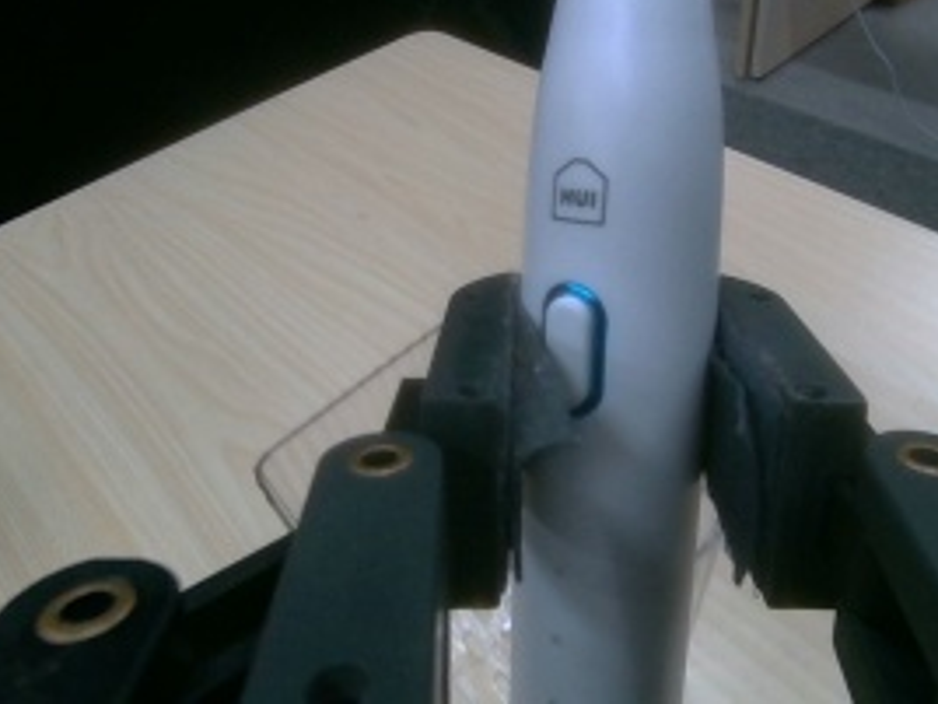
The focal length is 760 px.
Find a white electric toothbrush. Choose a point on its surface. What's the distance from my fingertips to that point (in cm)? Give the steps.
Where the fingertips would meet: at (597, 327), depth ~ 11.2 cm
White electric toothbrush: at (628, 127), depth ~ 8.4 cm
Ahead = object depth - fingertip depth = 8.4 - 11.2 = -2.8 cm
Right of the fingertips ~ 0.1 cm
Down from the fingertips ~ -2.4 cm
Straight-line distance = sqrt(ahead**2 + right**2 + down**2) = sqrt((-2.8)**2 + 0.1**2 + (-2.4)**2) = 3.7 cm
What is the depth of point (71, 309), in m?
0.432
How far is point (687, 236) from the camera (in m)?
0.087
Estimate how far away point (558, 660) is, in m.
0.095
